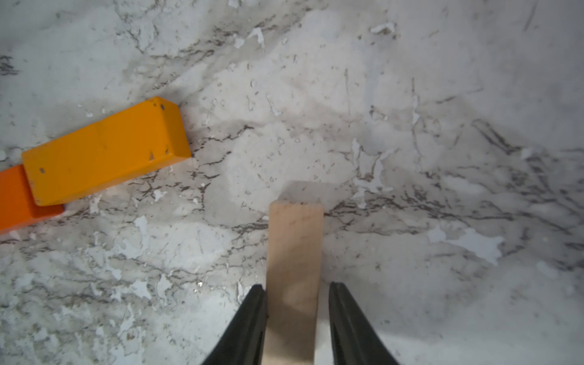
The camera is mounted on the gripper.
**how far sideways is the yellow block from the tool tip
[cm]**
7.7 cm left

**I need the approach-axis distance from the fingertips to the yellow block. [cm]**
Approx. 3.4 cm

